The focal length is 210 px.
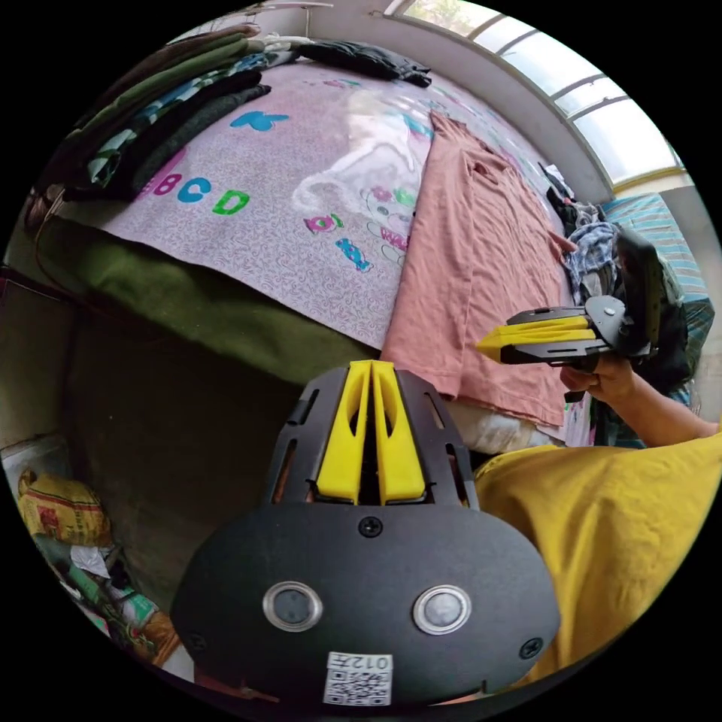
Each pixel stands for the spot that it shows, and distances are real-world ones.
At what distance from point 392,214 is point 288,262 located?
183 millimetres

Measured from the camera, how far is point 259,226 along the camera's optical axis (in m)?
0.197

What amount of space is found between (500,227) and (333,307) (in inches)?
16.61

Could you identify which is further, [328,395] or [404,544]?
[328,395]

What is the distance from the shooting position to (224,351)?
0.202 metres

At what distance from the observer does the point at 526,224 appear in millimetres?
414

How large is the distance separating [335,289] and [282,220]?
0.112 meters

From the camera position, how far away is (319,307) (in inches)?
9.12

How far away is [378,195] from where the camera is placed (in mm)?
266

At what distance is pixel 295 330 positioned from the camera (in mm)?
224

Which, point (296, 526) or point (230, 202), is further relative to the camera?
point (230, 202)

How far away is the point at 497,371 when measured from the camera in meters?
0.293

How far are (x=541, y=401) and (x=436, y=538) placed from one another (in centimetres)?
48.8

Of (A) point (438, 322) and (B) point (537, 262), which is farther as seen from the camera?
(B) point (537, 262)

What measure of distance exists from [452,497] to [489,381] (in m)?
0.272

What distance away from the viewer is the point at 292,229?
215 millimetres

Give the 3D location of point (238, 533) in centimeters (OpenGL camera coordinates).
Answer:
(-3.5, -4.6, -4.1)

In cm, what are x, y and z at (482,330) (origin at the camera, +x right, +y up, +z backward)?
(17.9, 5.5, -28.6)

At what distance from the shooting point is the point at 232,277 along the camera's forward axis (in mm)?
193

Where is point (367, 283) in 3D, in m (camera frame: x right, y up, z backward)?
(0.004, 0.104, -0.253)

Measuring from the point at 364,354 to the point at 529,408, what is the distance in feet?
1.153

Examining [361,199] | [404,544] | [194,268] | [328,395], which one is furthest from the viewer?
[361,199]

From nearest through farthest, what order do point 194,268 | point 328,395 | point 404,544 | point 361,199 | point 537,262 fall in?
point 404,544
point 328,395
point 194,268
point 361,199
point 537,262
